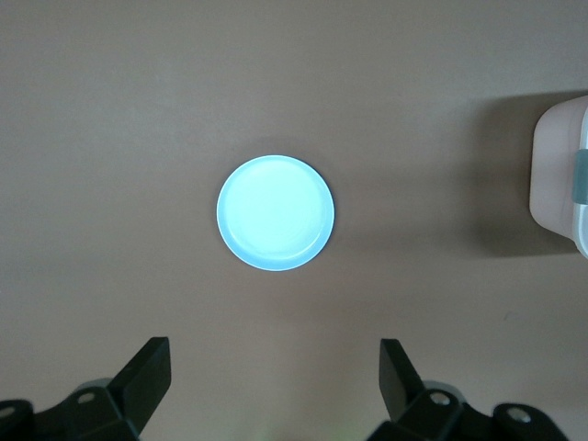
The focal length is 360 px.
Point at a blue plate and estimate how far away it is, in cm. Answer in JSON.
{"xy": [277, 211], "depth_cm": 57.9}
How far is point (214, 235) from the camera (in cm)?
59.1
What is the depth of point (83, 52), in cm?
53.2
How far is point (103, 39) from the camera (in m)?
0.528
